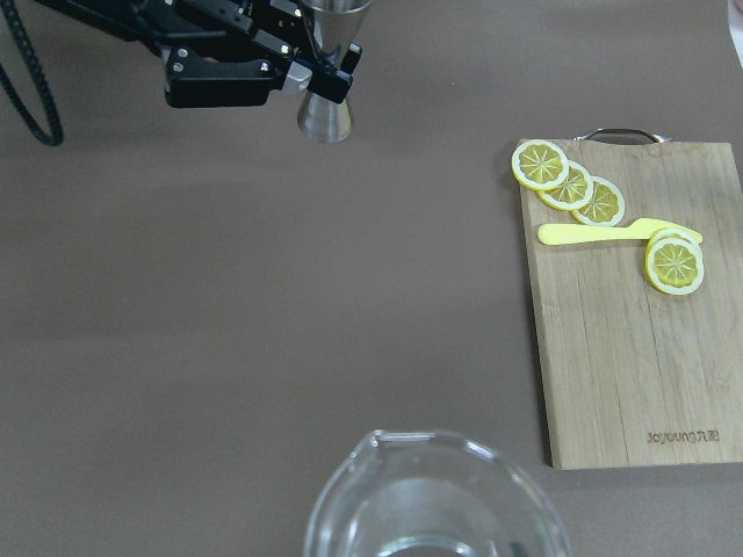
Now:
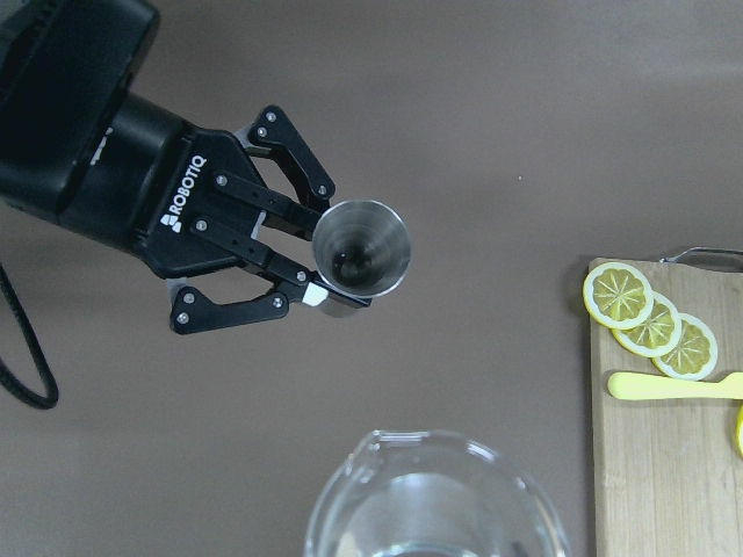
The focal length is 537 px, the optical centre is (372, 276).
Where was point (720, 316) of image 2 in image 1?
[624, 177]
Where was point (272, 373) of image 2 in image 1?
[253, 247]
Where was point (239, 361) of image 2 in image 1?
[224, 240]
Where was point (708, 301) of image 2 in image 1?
[614, 166]
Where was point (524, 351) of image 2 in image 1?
[467, 218]
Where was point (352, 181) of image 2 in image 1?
hidden
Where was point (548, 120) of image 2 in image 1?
[472, 37]
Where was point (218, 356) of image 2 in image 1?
[205, 237]
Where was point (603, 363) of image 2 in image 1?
[532, 219]
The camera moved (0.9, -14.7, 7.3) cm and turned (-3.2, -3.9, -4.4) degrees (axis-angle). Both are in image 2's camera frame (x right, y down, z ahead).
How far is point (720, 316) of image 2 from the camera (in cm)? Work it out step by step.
Match in image 1: (624, 177)
Lens distortion: small
With the camera's turn undone = (624, 177) rotated by (3.2, 3.9, 4.4) degrees = (682, 164)
Parallax in y = 164 - 316 = -152 px
Pixels from centre = 164 - 276 = -112 px
Depth = (focal length * move down - pixels from centre * move ahead) / parallax = (537 * (-14.7) - (-112) * 7.3) / (-152) = (-7893.9 - (-817.6)) / (-152) = -7076.3 / (-152) = 46.6 cm
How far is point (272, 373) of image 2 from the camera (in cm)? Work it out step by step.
Match in image 1: (253, 247)
Lens distortion: small
With the camera's turn undone = (253, 247) rotated by (3.2, 3.9, 4.4) degrees = (294, 210)
Parallax in y = 210 - 373 = -163 px
Pixels from centre = 210 - 276 = -66 px
Depth = (focal length * move down - pixels from centre * move ahead) / parallax = (537 * (-14.7) - (-66) * 7.3) / (-163) = (-7893.9 - (-481.8)) / (-163) = -7412.1 / (-163) = 45.5 cm
